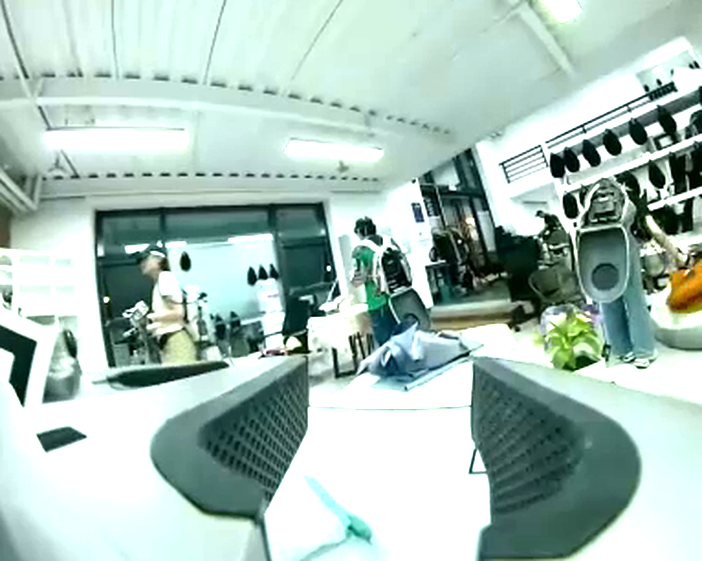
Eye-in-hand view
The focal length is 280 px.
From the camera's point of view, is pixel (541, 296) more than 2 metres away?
Yes.
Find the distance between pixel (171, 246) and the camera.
Roughly 3.61 metres.
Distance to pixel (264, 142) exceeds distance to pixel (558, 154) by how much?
Roughly 0.94 metres.
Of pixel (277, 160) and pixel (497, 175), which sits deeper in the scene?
Pixel (497, 175).
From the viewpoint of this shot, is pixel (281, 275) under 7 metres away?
Yes.
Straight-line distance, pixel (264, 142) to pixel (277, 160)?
Roughly 0.51 metres.
